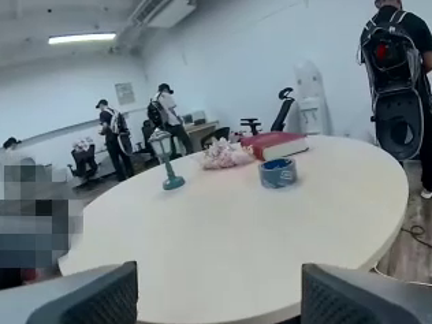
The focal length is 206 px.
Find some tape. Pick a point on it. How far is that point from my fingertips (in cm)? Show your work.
Where the fingertips would meet: at (198, 260), depth ~ 10.7 cm
Tape: at (279, 173), depth ~ 46.1 cm
Ahead = object depth - fingertip depth = 46.1 - 10.7 = 35.4 cm
Right of the fingertips ~ 16.5 cm
Down from the fingertips ~ -3.2 cm
Distance = sqrt(ahead**2 + right**2 + down**2) = sqrt(35.4**2 + 16.5**2 + (-3.2)**2) = 39.2 cm
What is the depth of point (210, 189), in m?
0.58
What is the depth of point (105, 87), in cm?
467.9
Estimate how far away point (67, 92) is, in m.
4.07
